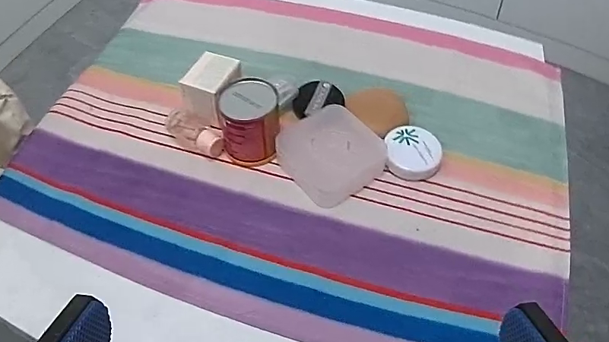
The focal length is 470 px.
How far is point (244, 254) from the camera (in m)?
0.379
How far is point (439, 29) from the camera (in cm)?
57.5
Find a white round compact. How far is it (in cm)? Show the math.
Pixel: (415, 153)
Opposite edges: (386, 152), (442, 152)
Apparent size = 442 − 386 = 56 px
True size ≈ 5.4 cm
Depth = focal length × true size ÷ apparent size = 470 × 5.4 ÷ 56 = 45.3 cm
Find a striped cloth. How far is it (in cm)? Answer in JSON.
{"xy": [407, 277], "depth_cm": 36.5}
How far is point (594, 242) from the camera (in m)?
0.890
